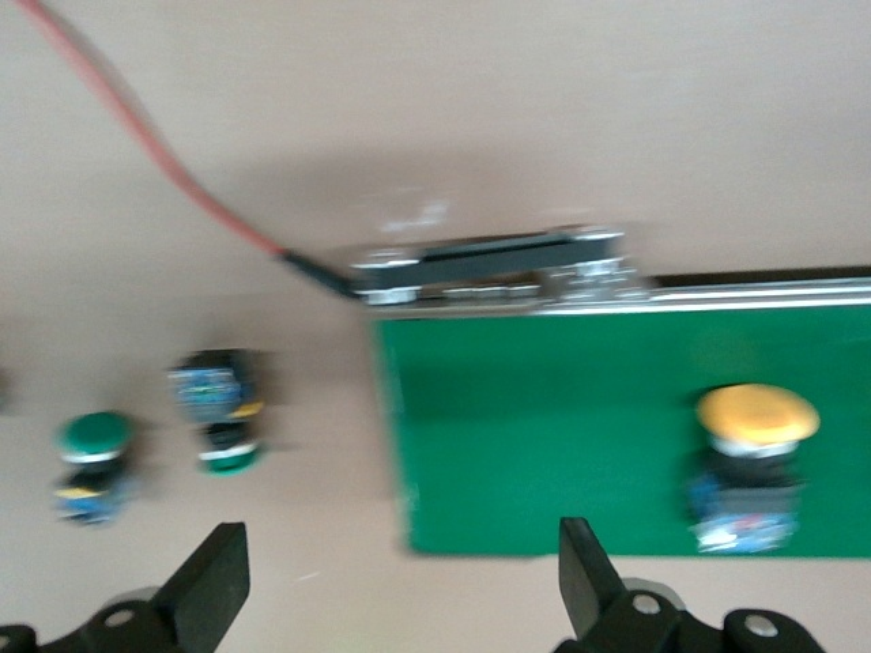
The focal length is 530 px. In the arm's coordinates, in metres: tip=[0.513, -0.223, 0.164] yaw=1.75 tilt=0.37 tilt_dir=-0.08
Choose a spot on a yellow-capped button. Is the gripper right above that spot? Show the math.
Yellow-capped button: pixel (751, 414)
Going straight down, the gripper lands at: (438, 369)
Gap right in the image ~ 0.145 m
Gap up in the image ~ -0.013 m
Image right, in the arm's axes = (cos(yaw), sin(yaw)) = (cos(1.75), sin(1.75)) = (-0.178, 0.984)
Image up, in the arm's axes = (-sin(yaw), cos(yaw)) = (-0.984, -0.178)
Move = gap right * image right + gap up * image up = 0.145 * (-0.178, 0.984) + (-0.013) * (-0.984, -0.178) = (-0.013, 0.145) m
Target = tip + move = (0.513, -0.223) + (-0.013, 0.145) = (0.500, -0.078) m
Distance to move = sqrt((-0.013)**2 + 0.145**2) = 0.146 m
Lined up (within 0.02 m)? 0.146 >= 0.02, so no
